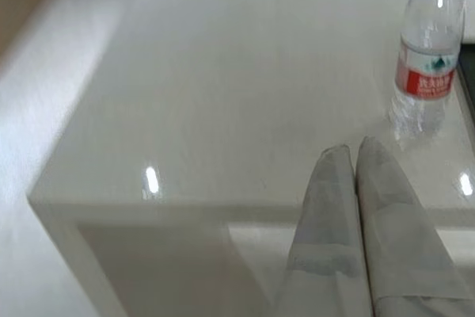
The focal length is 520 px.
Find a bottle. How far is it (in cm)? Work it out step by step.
Location: (434, 13)
Opposite edges: (402, 34), (460, 43)
Size in pixels = √((460 - 402)² + (43 - 34)²) = 59 px
Real size ≈ 5.9 cm
Distance = focal length × real size / size in pixels = 520 × 5.9 / 59 = 52.0 cm
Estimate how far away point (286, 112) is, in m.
0.642
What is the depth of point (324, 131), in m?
0.619
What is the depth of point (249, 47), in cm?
74.4
